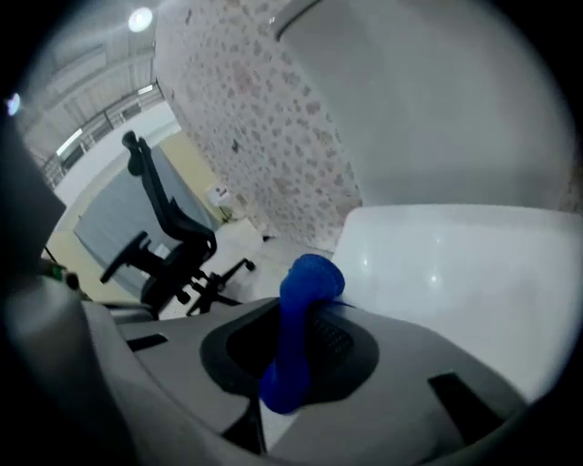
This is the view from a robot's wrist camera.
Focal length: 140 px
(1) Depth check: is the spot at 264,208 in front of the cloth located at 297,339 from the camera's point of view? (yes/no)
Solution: no
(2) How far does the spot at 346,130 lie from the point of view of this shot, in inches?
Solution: 5.9
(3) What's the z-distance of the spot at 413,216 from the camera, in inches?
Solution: 4.8
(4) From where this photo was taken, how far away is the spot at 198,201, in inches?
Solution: 80.6
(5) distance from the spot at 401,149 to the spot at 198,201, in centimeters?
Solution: 260.2
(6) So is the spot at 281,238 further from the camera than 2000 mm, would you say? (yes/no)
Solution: no
